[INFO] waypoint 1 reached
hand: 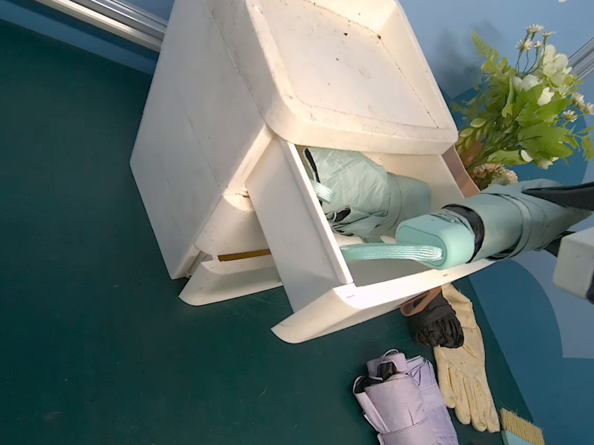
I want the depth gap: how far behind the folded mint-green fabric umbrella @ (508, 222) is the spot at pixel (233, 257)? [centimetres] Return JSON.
{"answer_cm": 12.0}
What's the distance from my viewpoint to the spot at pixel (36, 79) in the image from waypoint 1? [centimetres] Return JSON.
{"answer_cm": 42.2}
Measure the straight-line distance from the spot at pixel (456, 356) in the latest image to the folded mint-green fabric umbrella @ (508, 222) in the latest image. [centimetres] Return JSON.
{"answer_cm": 41.9}
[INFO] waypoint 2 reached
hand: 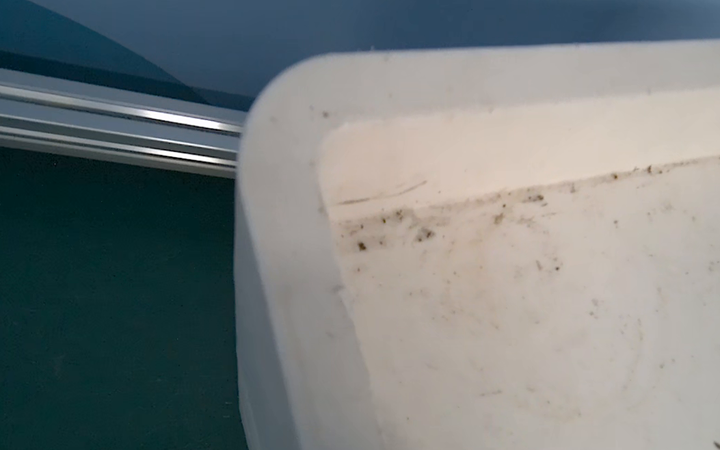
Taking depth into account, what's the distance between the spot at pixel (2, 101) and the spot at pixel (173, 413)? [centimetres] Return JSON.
{"answer_cm": 20.1}
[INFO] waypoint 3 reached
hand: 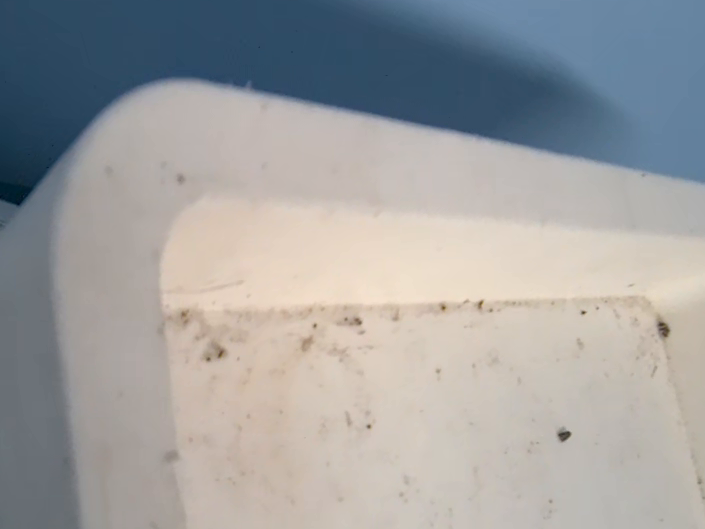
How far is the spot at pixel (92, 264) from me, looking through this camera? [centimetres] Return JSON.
{"answer_cm": 7.2}
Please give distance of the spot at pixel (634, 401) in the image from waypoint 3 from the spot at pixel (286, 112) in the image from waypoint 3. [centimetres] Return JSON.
{"answer_cm": 18.4}
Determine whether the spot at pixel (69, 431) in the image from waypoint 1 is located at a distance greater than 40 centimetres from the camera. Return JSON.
{"answer": false}
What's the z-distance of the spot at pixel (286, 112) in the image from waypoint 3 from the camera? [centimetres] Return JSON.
{"answer_cm": 10.0}
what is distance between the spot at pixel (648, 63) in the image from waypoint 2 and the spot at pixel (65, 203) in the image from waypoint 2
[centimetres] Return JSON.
{"answer_cm": 36.8}
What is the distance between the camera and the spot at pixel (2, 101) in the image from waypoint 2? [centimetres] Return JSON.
{"answer_cm": 28.9}
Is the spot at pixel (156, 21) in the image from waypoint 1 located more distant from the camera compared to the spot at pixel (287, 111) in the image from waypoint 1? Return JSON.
{"answer": true}
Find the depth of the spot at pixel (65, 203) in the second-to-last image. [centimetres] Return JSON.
{"answer_cm": 35.0}
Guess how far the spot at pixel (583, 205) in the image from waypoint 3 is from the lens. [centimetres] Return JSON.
{"answer_cm": 16.1}
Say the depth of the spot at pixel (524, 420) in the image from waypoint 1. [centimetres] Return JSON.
{"answer_cm": 60.0}
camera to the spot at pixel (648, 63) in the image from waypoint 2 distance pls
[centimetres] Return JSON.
{"answer_cm": 11.8}
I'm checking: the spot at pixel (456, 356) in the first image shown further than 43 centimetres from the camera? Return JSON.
{"answer": true}
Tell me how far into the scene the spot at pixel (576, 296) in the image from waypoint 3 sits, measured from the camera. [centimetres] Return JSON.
{"answer_cm": 23.0}
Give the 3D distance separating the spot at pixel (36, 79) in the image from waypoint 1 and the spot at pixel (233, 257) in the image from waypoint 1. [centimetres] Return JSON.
{"answer_cm": 31.9}
